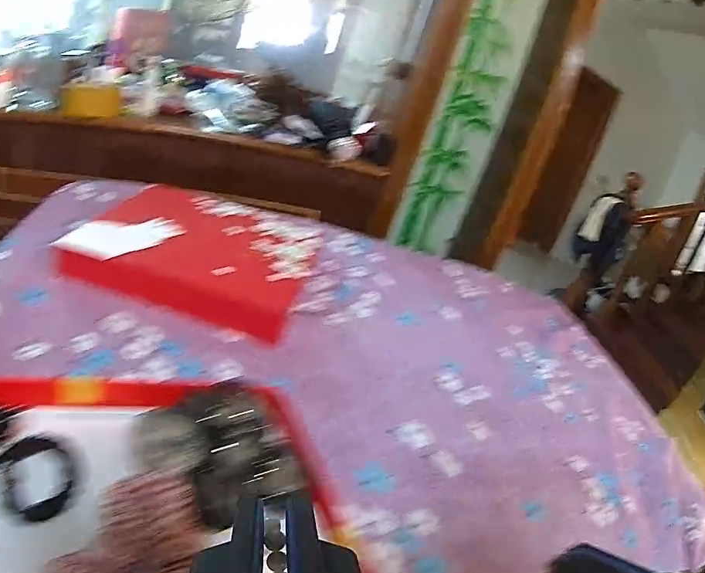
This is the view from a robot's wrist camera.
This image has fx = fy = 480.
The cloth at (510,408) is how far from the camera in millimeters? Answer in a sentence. It's roughly 480mm from the lens.
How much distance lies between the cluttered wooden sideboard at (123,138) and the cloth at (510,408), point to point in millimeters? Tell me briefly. ~711mm
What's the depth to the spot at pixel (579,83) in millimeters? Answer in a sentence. It's 4201mm away.
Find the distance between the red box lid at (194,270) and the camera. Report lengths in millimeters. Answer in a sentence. The depth is 426mm.
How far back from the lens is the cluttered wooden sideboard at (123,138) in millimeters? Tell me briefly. Somewhere near 717mm.
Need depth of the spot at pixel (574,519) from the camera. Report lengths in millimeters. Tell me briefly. Approximately 359mm.
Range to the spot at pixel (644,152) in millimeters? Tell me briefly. 4424mm or so.
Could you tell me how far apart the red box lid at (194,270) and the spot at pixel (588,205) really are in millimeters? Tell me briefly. Best guess: 5237mm.
